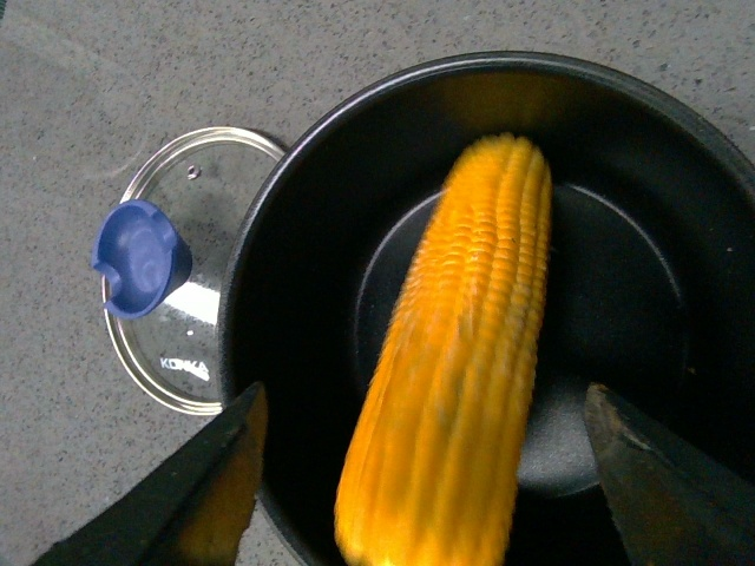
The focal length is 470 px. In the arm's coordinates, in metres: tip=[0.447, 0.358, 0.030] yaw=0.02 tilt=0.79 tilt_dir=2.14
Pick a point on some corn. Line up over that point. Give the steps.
Corn: pixel (426, 495)
Where the gripper would land: (472, 382)
Offset right in the image ≈ -0.011 m
Offset up in the image ≈ -0.031 m
Image right, in the arm's axes = (cos(yaw), sin(yaw)) = (cos(0.02), sin(0.02)) = (1.000, 0.020)
Image up, in the arm's axes = (-sin(yaw), cos(yaw)) = (-0.020, 1.000)
Move = offset right · image right + offset up · image up = -0.011 · (1.000, 0.020) + (-0.031) · (-0.020, 1.000) = (-0.010, -0.031) m
Target = tip + move = (0.447, 0.358) + (-0.010, -0.031) = (0.437, 0.327) m
Length of the move = √((-0.010)² + (-0.031)²) = 0.033 m
Lined up to begin with (within 0.02 m)? 0.033 ≥ 0.02, so no
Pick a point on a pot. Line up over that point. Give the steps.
Pot: pixel (651, 305)
Where the gripper would land: (472, 382)
Offset right in the image ≈ 0.053 m
Offset up in the image ≈ 0.029 m
Image right, in the arm's axes = (cos(yaw), sin(yaw)) = (cos(0.02), sin(0.02)) = (1.000, 0.020)
Image up, in the arm's axes = (-sin(yaw), cos(yaw)) = (-0.020, 1.000)
Move = offset right · image right + offset up · image up = 0.053 · (1.000, 0.020) + 0.029 · (-0.020, 1.000) = (0.052, 0.030) m
Target = tip + move = (0.447, 0.358) + (0.052, 0.030) = (0.499, 0.388) m
Length of the move = √(0.052² + 0.030²) = 0.060 m
Lined up to begin with (within 0.02 m)? 0.060 ≥ 0.02, so no
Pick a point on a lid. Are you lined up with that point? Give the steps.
Lid: pixel (190, 197)
Where the gripper would land: (472, 382)
Offset right in the image ≈ -0.192 m
Offset up in the image ≈ 0.100 m
Image right, in the arm's axes = (cos(yaw), sin(yaw)) = (cos(0.02), sin(0.02)) = (1.000, 0.020)
Image up, in the arm's axes = (-sin(yaw), cos(yaw)) = (-0.020, 1.000)
Move = offset right · image right + offset up · image up = -0.192 · (1.000, 0.020) + 0.100 · (-0.020, 1.000) = (-0.194, 0.096) m
Target = tip + move = (0.447, 0.358) + (-0.194, 0.096) = (0.253, 0.454) m
Length of the move = √((-0.194)² + 0.096²) = 0.216 m
Lined up (within 0.02 m)? 0.216 ≥ 0.02, so no
